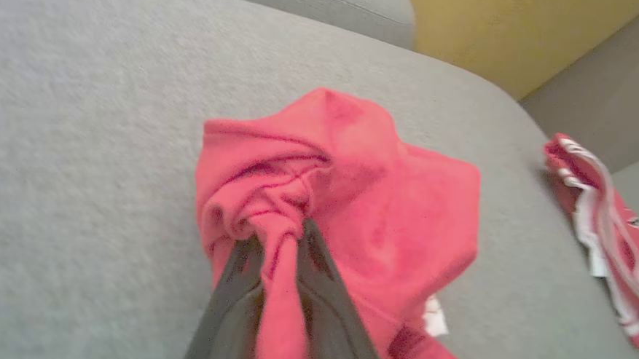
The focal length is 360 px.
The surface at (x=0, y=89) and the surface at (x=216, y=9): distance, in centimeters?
approx. 15.6 centimeters
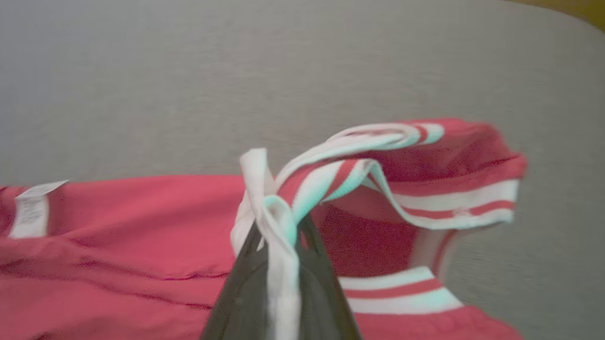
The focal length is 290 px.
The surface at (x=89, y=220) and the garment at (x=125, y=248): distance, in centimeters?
approx. 4.2 centimeters
